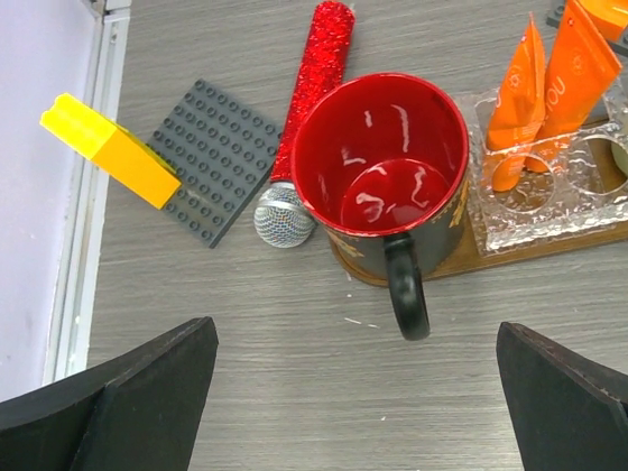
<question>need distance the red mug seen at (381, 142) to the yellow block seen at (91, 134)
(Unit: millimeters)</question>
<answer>220</answer>
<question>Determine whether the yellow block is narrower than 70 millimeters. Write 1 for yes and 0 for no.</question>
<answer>1</answer>
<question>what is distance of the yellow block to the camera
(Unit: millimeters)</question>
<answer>364</answer>
